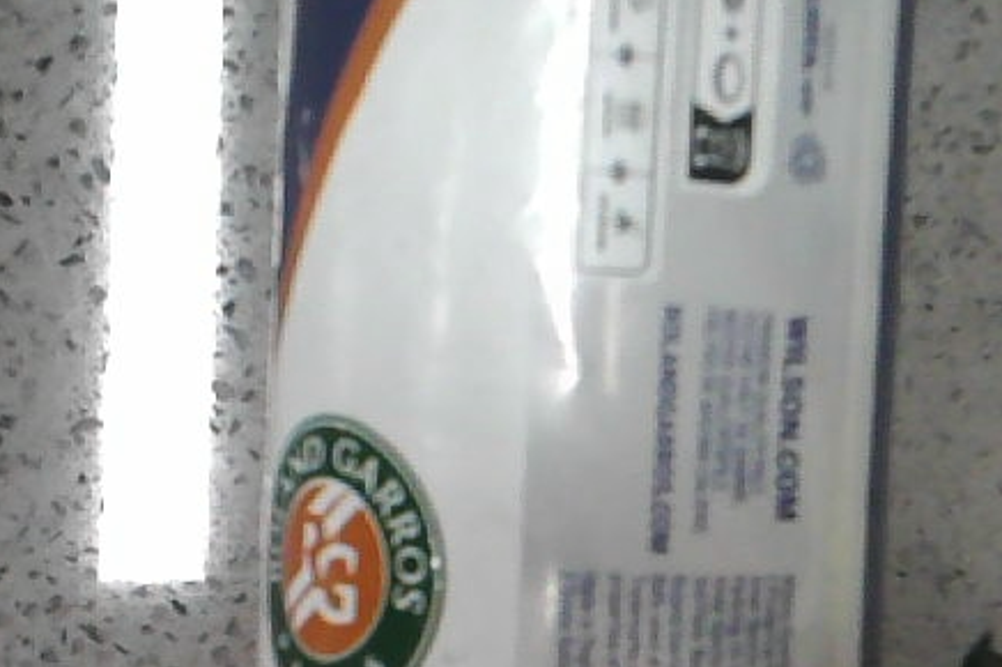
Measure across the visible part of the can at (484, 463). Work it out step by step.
True span: about 6.3 cm
Opposite edges: (267, 453), (882, 484)
Span in pixels = sqrt((882 - 267)^2 + (484 - 453)^2) = 616 px
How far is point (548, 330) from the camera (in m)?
0.10
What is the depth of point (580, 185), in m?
0.10
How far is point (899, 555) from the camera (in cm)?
18.4
